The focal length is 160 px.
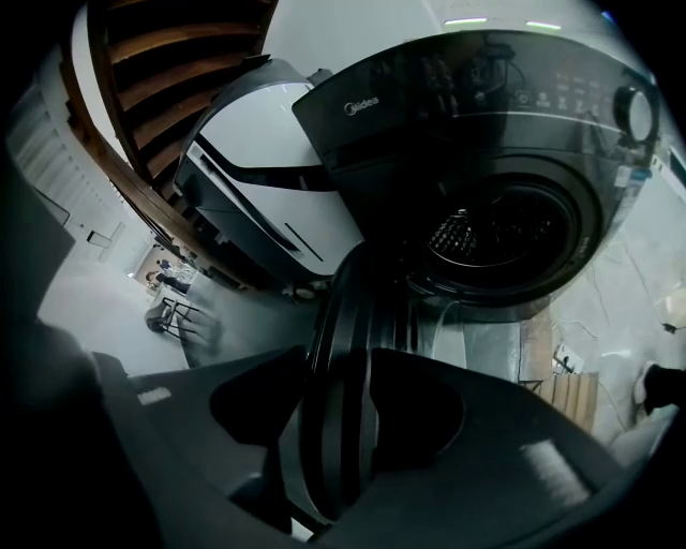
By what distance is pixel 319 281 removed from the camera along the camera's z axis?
3.063ft

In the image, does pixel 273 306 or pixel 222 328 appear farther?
pixel 222 328

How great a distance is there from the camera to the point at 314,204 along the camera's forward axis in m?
0.503

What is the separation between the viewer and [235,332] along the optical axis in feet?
5.389

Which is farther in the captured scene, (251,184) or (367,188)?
(251,184)

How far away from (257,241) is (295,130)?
18.67 inches

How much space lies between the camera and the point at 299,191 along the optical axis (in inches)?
18.30

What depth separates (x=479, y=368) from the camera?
0.487 metres

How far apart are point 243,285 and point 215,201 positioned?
127.1 centimetres

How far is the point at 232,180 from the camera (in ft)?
1.403

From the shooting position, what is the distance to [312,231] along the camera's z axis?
1.908 feet

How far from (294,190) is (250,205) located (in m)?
0.179

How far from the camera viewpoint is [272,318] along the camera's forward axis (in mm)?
1435

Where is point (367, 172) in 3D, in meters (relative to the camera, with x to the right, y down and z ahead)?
(0.039, -0.152, 0.227)

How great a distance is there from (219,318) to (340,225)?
234.8 centimetres

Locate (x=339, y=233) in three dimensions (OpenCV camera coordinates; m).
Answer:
(-0.010, -0.139, 0.599)

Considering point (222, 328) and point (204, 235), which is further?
point (222, 328)
